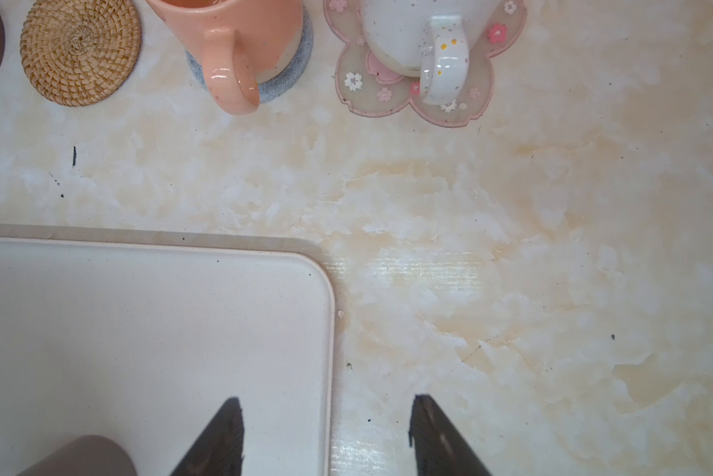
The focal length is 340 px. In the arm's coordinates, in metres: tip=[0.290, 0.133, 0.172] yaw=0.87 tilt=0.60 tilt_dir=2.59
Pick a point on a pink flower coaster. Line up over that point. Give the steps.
Pink flower coaster: pixel (366, 87)
Where the gripper would land: (346, 323)
Error right in the image ≈ 0.019 m
Error up in the image ≈ 0.169 m
Image right, in the arm's axes = (cos(yaw), sin(yaw)) = (cos(0.87), sin(0.87)) = (0.645, 0.764)
Image up, in the arm's axes = (-sin(yaw), cos(yaw)) = (-0.764, 0.645)
Move = error right · image right + error up · image up = 0.019 · (0.645, 0.764) + 0.169 · (-0.764, 0.645) = (-0.117, 0.124) m
Goal = tip + move = (0.290, 0.133) + (-0.117, 0.124) = (0.173, 0.257) m
Distance to move = √((-0.117)² + 0.124²) = 0.170 m
Lined up before the move (within 0.02 m)? 0.170 ≥ 0.02, so no
